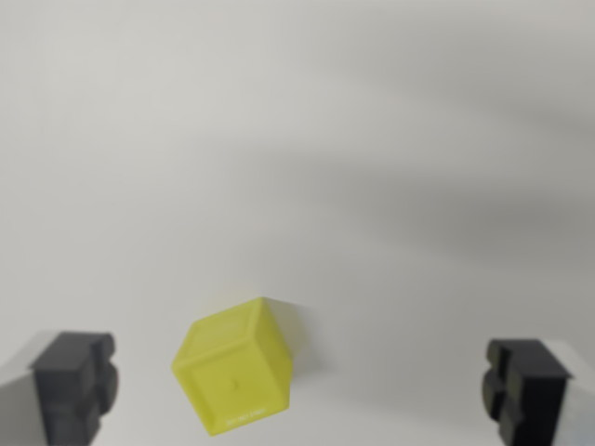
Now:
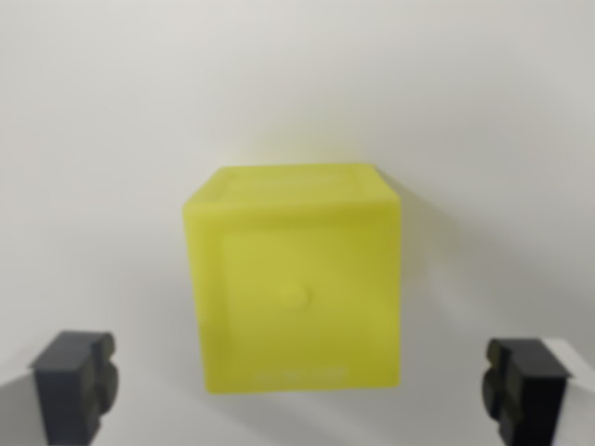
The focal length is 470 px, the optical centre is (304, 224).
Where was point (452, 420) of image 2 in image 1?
[361, 407]
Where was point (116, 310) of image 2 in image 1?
[170, 405]
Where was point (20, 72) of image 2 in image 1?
[89, 314]
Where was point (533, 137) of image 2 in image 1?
[332, 260]
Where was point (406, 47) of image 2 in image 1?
[254, 244]
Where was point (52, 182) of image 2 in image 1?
[119, 356]
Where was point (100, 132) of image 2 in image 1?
[132, 327]
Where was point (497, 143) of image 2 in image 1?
[317, 268]
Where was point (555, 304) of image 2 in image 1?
[385, 332]
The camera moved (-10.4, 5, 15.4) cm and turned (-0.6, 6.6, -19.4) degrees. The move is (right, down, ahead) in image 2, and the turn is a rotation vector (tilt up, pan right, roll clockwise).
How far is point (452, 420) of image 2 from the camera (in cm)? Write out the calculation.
Match in image 1: (361, 407)
Lens distortion: small
With the camera's turn undone = (361, 407) rotated by (0.6, -6.6, 19.4) degrees = (245, 401)
Parallax in x = 245 − 452 = -207 px
Pixels from centre = 245 − 304 = -59 px
Depth = (focal length × move right − pixels from centre × move ahead) ÷ parallax = (470 × (-10.4) − (-59) × 15.4) ÷ (-207) = (-4888 − (-908.6)) ÷ (-207) = -3979.4 ÷ (-207) = 19.2 cm
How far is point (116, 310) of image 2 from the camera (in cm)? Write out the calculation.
Match in image 1: (170, 405)
Lens distortion: small
With the camera's turn undone = (170, 405) rotated by (0.6, -6.6, 19.4) degrees = (56, 342)
Parallax in x = 56 − 116 = -60 px
Pixels from centre = 56 − 304 = -248 px
Depth = (focal length × move right − pixels from centre × move ahead) ÷ parallax = (470 × (-10.4) − (-248) × 15.4) ÷ (-60) = (-4888 − (-3819.2)) ÷ (-60) = -1068.8 ÷ (-60) = 17.8 cm
